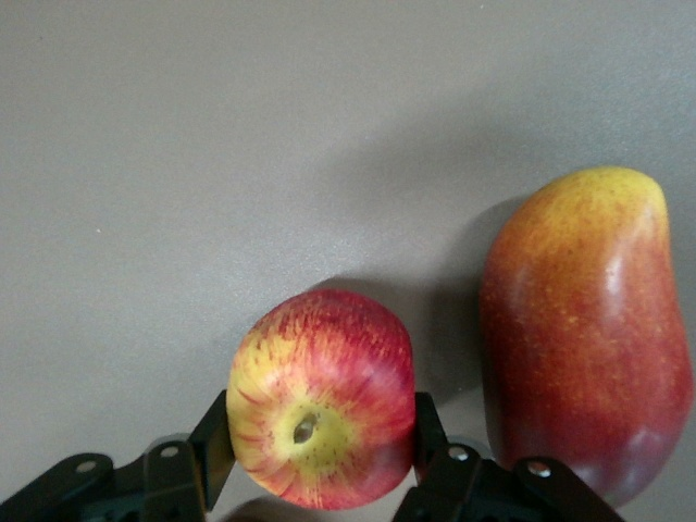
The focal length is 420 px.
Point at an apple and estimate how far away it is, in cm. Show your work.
Pixel: (322, 388)
Opposite edges: (226, 398), (413, 398)
Size in pixels = 413 − 226 = 187 px
Physical size ≈ 6.0 cm
Distance from the camera = focal length × physical size / size in pixels = 420 × 6.0 / 187 = 13.5 cm
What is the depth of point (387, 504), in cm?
19.9
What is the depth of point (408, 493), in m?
0.09
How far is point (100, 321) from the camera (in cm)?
20.8
